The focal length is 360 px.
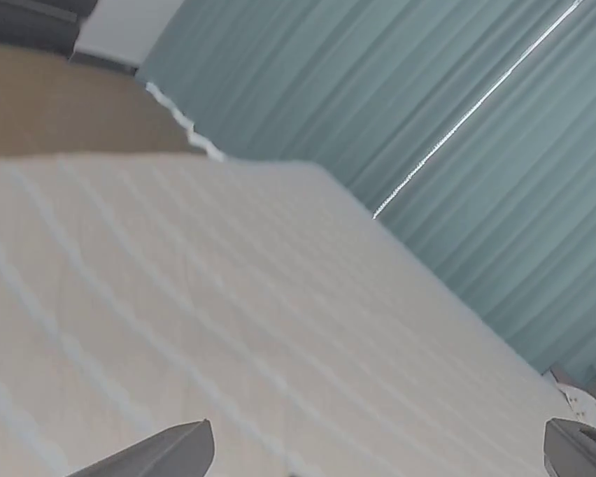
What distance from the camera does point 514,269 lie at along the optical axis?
5.190 ft

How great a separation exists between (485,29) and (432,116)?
0.496 metres

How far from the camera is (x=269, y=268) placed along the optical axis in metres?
0.598

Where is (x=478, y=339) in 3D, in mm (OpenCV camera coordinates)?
(606, 348, 1104)

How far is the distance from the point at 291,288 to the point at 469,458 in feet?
1.391

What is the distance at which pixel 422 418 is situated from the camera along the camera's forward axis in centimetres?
52.6

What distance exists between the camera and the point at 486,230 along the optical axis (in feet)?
5.243

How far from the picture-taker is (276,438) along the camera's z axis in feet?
1.128

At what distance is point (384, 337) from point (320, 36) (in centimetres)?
157.3

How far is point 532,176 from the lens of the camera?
1472 millimetres

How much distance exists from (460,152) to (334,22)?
0.896 meters

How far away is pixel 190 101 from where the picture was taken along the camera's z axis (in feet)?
6.580

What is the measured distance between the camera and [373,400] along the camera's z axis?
1.618 ft

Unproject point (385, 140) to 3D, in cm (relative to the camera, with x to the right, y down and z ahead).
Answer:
(41.0, -47.8, 168.4)

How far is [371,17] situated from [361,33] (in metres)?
0.095

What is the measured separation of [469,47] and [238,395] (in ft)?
5.705

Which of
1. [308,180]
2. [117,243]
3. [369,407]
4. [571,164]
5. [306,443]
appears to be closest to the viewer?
[306,443]

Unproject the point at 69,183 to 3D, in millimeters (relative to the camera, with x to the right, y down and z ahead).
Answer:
(-285, -68, 426)

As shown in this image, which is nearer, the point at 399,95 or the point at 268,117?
the point at 399,95

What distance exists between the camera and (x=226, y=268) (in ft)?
1.716

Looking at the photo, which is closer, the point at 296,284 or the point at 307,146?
the point at 296,284

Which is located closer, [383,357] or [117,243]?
[117,243]

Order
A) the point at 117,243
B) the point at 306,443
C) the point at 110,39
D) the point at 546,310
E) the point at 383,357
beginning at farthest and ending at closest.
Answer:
the point at 110,39 > the point at 546,310 > the point at 383,357 > the point at 117,243 > the point at 306,443
